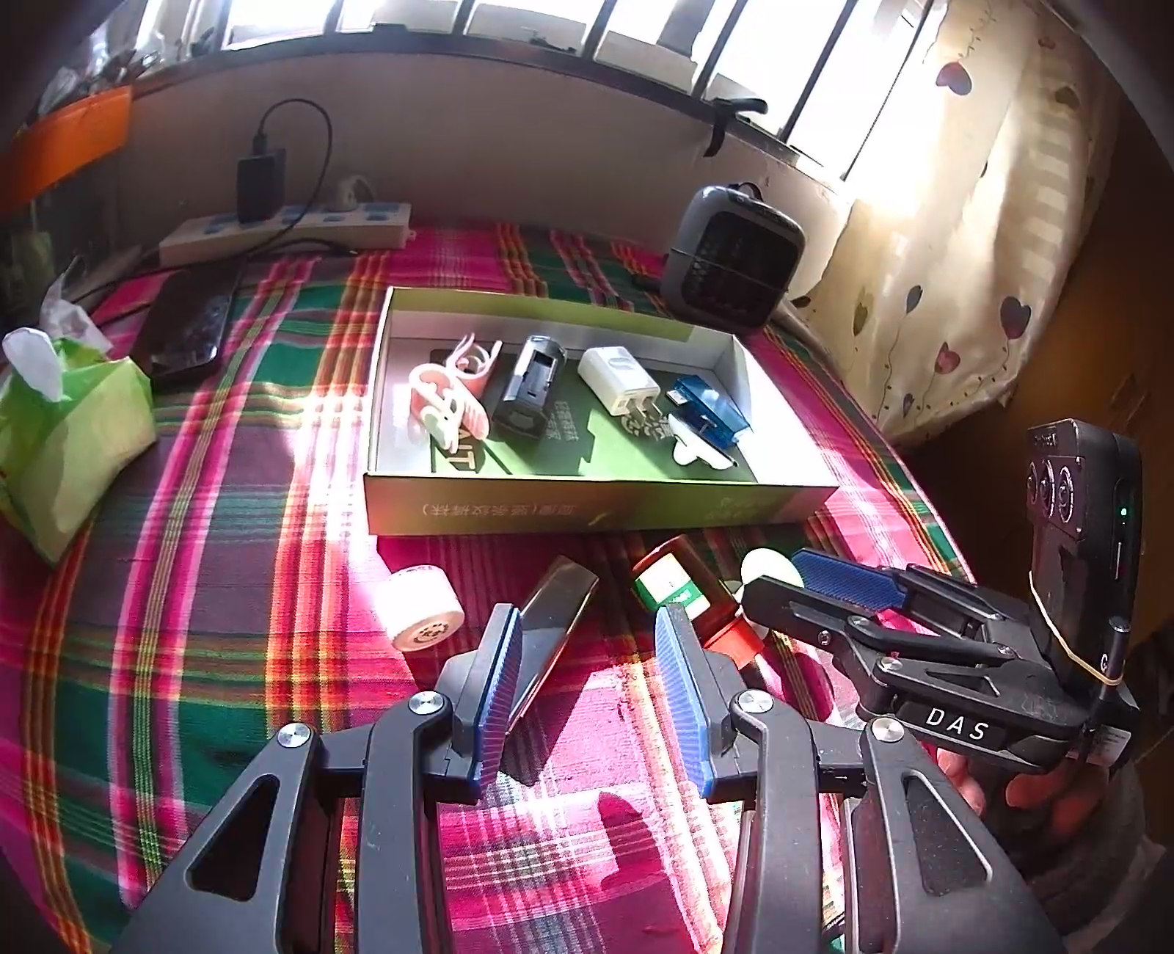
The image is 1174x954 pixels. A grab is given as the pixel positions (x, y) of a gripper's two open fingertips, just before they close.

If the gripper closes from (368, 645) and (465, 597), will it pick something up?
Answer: Yes

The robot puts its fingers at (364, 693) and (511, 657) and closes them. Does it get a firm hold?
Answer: No

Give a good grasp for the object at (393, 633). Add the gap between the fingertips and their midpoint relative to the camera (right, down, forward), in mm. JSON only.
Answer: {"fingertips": [[395, 569], [444, 672]], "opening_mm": 42, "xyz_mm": [-58, 41, 144]}

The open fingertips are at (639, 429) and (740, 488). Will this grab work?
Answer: Yes

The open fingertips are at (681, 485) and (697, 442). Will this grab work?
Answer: Yes

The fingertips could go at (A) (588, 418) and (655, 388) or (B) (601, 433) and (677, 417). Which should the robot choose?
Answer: A

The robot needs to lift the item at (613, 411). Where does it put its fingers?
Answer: [[572, 397], [662, 394]]

